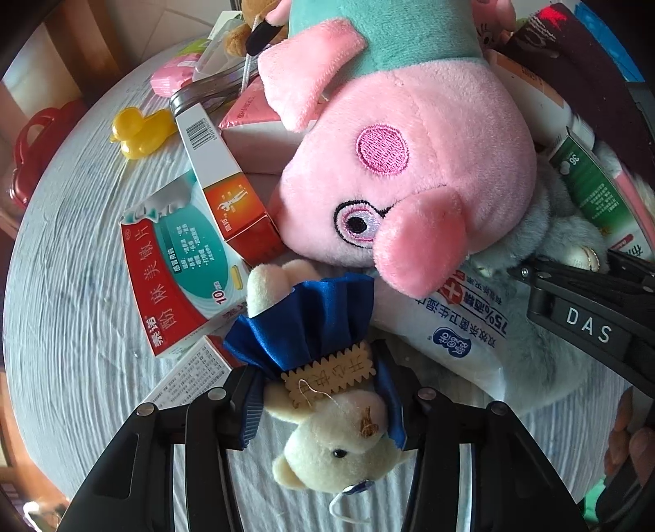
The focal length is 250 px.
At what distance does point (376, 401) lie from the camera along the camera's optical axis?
0.266 feet

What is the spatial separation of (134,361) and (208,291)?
0.291 ft

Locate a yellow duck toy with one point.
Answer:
(141,131)

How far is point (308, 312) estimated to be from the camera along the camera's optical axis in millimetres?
96

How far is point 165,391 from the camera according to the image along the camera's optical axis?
0.118 metres

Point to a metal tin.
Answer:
(213, 88)

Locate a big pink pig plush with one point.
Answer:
[409, 163]

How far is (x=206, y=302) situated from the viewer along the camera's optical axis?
134 mm

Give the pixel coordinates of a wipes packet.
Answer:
(458,332)

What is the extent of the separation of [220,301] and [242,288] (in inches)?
0.60

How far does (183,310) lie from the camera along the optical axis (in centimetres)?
13.0

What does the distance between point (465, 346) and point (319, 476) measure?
0.106 metres

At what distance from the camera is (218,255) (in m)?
0.143

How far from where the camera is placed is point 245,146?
16.3cm

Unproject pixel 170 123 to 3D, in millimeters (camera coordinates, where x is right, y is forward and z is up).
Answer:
(-164, 198, 162)

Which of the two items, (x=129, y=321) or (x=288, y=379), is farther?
(x=129, y=321)

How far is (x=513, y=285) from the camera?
0.478 ft

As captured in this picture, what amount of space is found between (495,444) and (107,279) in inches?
10.37

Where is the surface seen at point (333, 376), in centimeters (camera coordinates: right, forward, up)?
(0.4, 9.1, -3.9)

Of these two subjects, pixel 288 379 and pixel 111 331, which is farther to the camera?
pixel 111 331

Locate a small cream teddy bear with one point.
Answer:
(336, 446)
